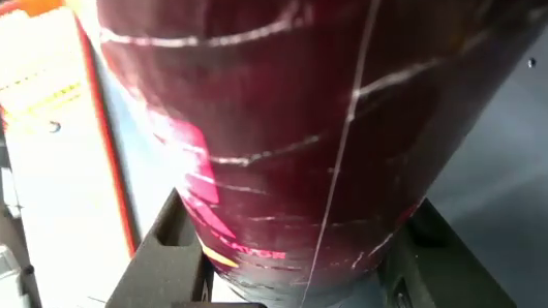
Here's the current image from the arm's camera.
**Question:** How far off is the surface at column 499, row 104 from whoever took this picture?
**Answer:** 25.9 centimeters

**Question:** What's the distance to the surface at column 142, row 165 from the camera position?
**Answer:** 24.9 centimeters

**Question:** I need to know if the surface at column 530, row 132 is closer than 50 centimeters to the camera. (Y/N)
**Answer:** Y

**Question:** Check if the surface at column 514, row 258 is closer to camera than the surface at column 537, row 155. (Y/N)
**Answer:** Y

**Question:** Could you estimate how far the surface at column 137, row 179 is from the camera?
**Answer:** 24.3 centimeters

